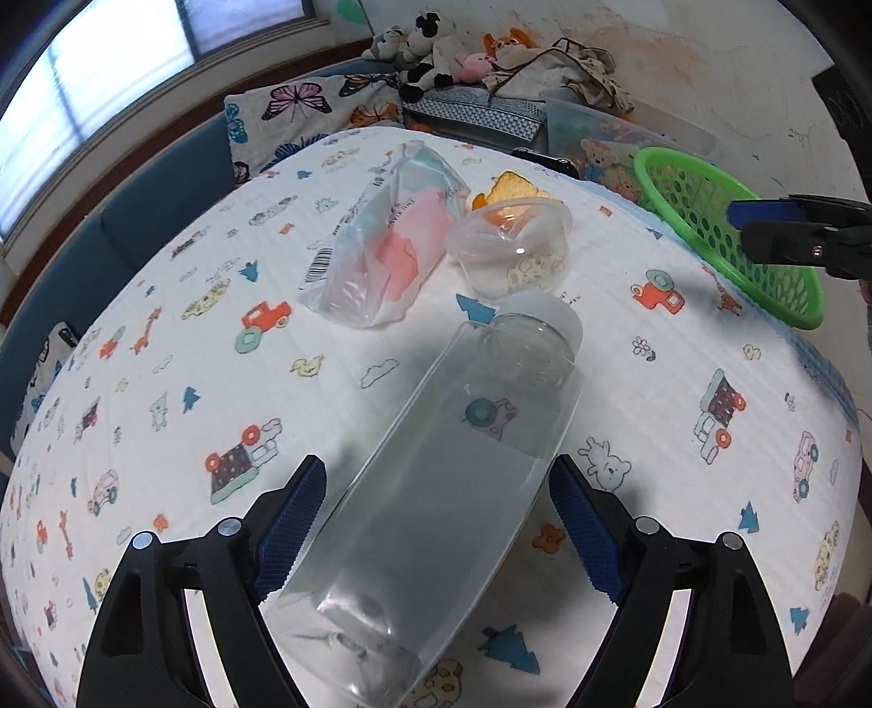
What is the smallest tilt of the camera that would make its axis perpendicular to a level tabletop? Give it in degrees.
33 degrees

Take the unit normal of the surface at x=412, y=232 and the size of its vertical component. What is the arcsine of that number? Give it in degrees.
63 degrees

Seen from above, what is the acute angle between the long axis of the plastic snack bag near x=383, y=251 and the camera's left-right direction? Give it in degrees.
62 degrees

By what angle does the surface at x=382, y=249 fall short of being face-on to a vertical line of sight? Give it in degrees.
61 degrees

